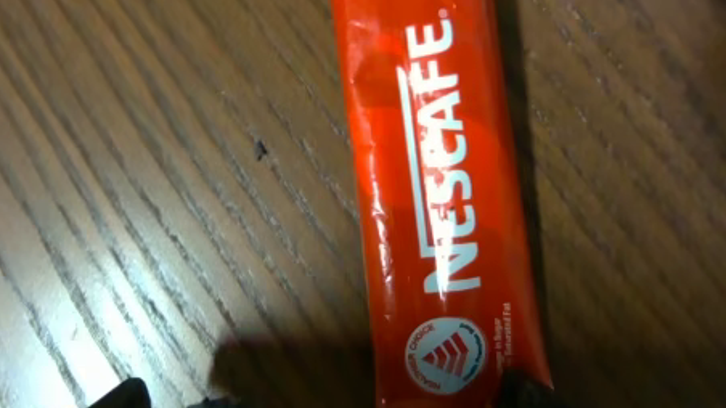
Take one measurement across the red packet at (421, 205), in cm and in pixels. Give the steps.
Actual span ≈ 2.8 cm
Edge pixels: (362, 212), (518, 195)
Span in the image = √((518 - 362)² + (212 - 195)²) = 157 px
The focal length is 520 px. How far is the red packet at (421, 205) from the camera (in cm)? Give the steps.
Distance from the camera = focal length · actual span / span in the image = 520 · 2.8 / 157 = 9.3 cm
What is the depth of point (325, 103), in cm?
10.5
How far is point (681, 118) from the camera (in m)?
0.094
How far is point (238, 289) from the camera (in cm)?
10.9
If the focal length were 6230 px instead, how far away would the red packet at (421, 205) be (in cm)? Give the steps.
Distance from the camera = focal length · actual span / span in the image = 6230 · 2.8 / 157 = 111.1 cm
